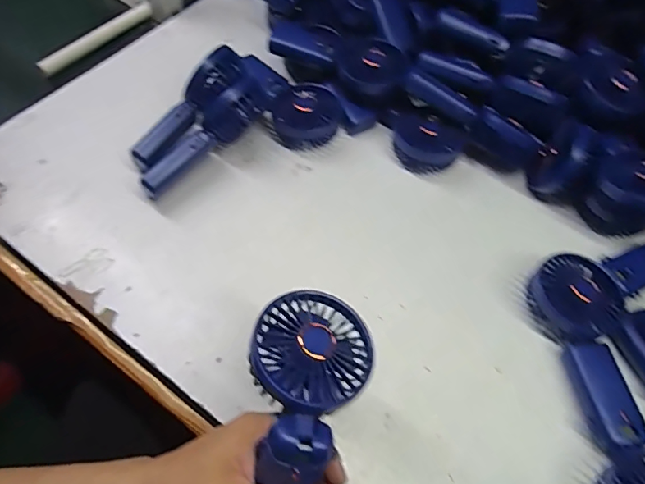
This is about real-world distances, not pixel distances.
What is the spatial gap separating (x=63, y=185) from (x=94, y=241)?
0.095m

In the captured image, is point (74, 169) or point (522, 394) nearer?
point (522, 394)

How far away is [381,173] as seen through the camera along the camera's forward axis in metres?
0.575

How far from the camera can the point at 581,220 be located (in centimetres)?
56.4

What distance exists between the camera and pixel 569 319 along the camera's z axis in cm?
46.1

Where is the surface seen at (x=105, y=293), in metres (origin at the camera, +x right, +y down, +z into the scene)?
(-0.219, 0.051, 0.470)

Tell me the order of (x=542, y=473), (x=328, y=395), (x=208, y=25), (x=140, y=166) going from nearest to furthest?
(x=328, y=395) → (x=542, y=473) → (x=140, y=166) → (x=208, y=25)

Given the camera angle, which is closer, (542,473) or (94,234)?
(542,473)

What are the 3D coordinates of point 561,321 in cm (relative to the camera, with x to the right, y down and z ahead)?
(23.7, 7.9, 46.4)

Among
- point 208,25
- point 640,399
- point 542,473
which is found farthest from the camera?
point 208,25

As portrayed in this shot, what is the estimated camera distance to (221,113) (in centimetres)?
51.7

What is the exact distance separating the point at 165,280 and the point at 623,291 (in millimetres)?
478

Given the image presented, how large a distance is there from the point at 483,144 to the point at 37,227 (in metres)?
0.526

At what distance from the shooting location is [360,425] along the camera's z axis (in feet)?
1.383

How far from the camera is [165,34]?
2.271 ft

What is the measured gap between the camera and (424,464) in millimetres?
412

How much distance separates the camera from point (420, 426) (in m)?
0.425

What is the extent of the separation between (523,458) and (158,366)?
1.111 feet

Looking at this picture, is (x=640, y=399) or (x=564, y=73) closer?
(x=640, y=399)

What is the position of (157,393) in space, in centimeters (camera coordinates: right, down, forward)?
(-15.8, 14.5, 45.1)

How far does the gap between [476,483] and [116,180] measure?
0.489 m

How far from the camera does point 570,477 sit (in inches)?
16.20

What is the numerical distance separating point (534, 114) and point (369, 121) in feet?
0.654
